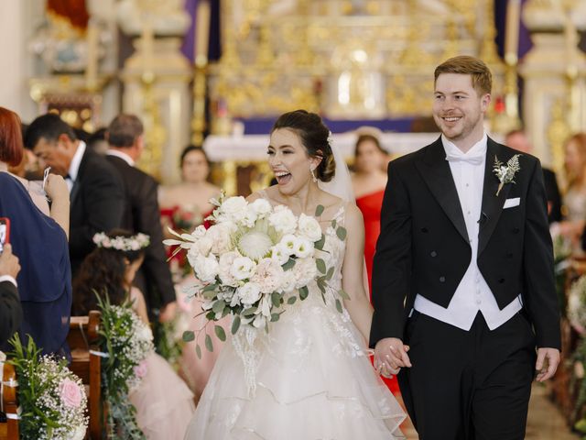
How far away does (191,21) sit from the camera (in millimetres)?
14664

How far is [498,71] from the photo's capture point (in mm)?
14188

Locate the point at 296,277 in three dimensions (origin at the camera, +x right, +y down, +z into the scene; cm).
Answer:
(1, 24, 458)

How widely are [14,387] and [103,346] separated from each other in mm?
1545

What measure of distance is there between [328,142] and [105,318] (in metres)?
1.47

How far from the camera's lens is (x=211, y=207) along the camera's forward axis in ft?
31.8

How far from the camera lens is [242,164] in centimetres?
1383

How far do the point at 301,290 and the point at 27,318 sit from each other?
118cm

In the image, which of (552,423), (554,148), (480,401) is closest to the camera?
(480,401)

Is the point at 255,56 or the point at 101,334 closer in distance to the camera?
the point at 101,334

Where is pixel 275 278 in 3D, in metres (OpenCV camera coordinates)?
(-0.07, 0.24, 4.51)

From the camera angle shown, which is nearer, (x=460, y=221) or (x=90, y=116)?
(x=460, y=221)

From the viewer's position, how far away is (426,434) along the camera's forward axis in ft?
14.3

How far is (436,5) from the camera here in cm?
1452

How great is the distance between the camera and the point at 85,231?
258 inches

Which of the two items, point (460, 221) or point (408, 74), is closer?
point (460, 221)

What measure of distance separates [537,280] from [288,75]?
1038 centimetres

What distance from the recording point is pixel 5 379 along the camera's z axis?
4.03 m

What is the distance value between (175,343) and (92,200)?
65.9 inches

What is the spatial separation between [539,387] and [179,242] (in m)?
5.85

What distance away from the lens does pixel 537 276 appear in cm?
439

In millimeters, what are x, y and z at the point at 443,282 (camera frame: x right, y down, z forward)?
(604, 252, 4355)

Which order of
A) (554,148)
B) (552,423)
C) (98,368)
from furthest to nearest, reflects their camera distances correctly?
(554,148), (552,423), (98,368)
